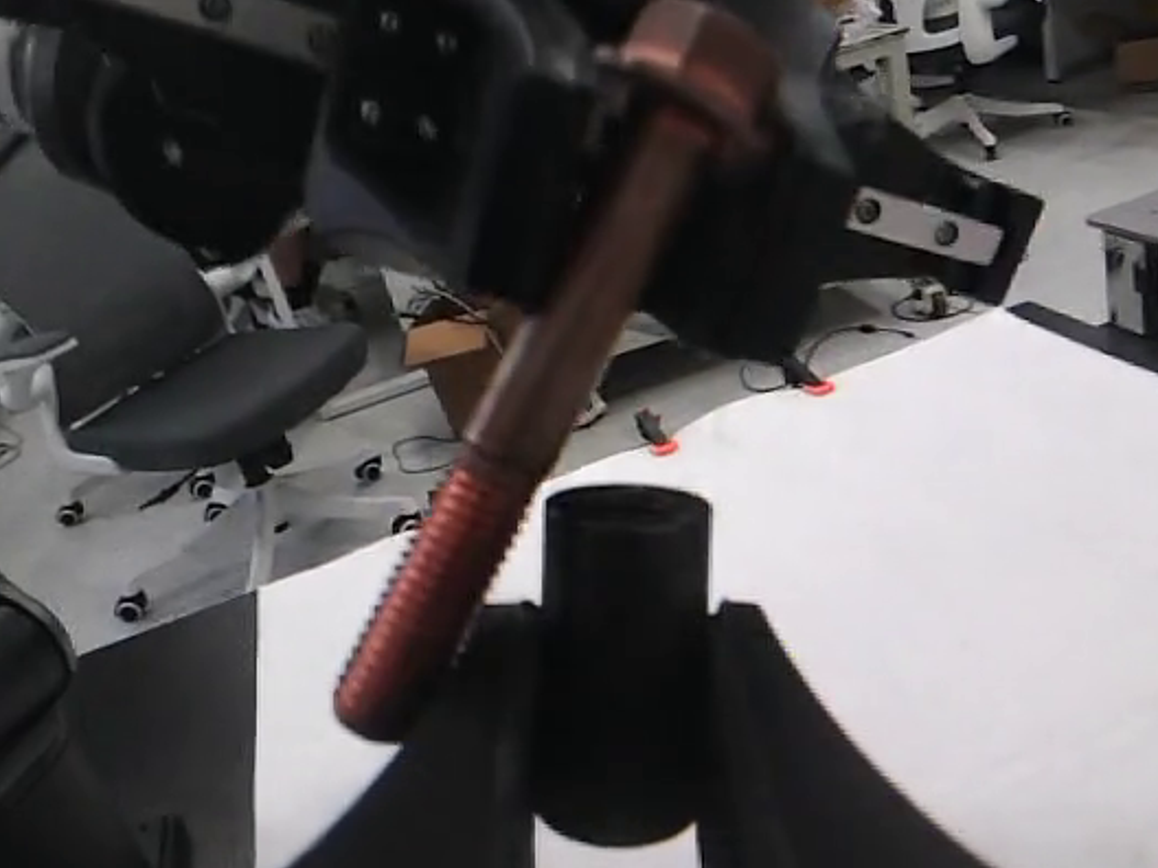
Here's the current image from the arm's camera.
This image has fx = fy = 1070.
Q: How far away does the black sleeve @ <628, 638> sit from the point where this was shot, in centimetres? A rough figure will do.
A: 11 centimetres
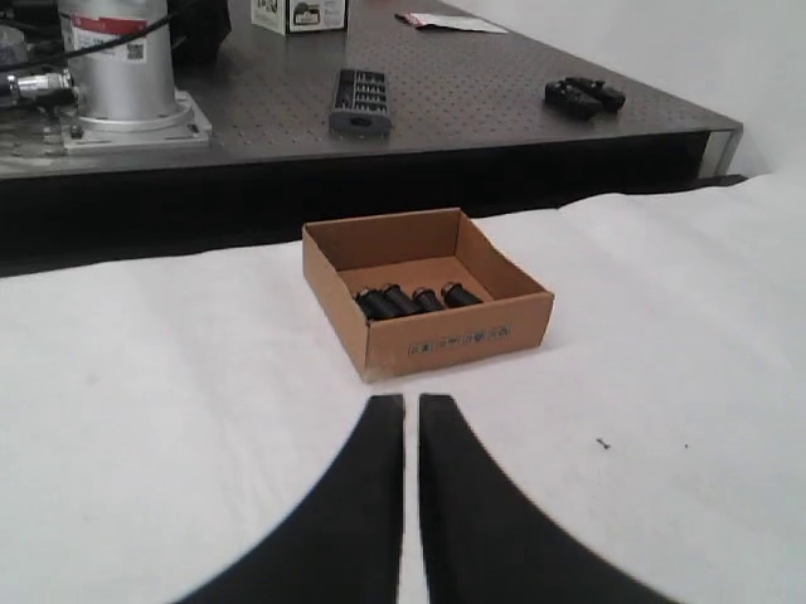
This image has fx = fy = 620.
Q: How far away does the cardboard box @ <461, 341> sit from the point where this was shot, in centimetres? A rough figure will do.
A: 45 centimetres
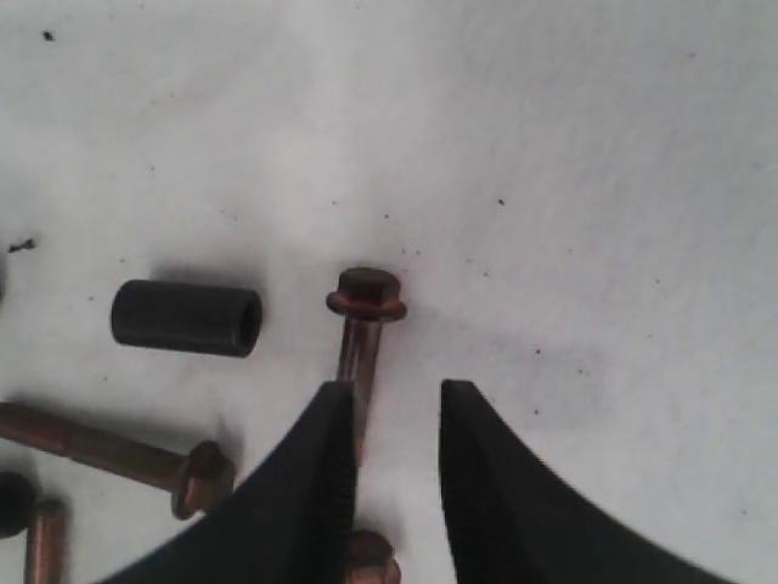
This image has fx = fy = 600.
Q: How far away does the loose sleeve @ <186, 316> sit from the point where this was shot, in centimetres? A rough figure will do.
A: 15 centimetres
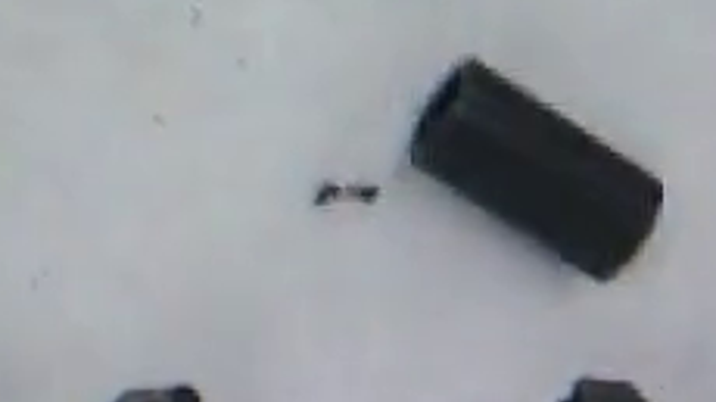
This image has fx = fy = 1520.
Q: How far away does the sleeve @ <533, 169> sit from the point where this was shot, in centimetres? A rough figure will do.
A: 22 centimetres
